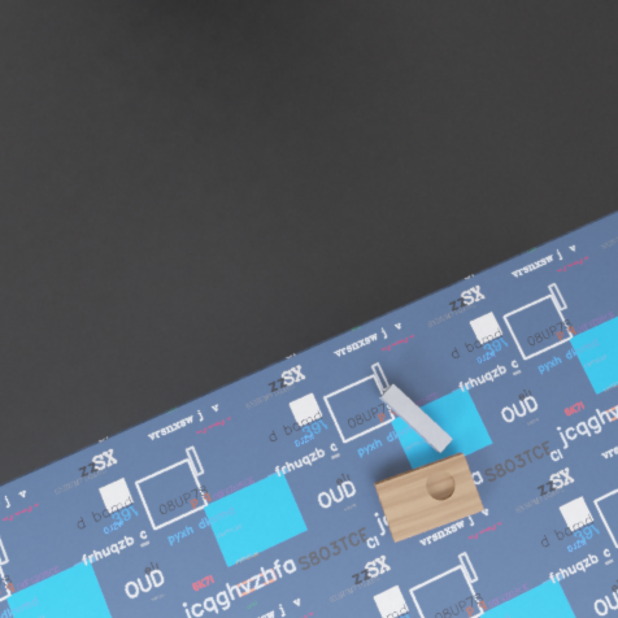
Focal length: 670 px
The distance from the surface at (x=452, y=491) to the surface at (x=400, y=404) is 8.5 cm.
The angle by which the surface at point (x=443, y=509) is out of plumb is 90°.
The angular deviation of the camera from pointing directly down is 9°.
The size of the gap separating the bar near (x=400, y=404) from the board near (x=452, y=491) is 0.8 cm.
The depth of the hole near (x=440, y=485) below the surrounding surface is 0.5 cm.
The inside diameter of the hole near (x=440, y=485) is 2.4 cm.
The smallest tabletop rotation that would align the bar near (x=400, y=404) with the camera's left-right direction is 43°.
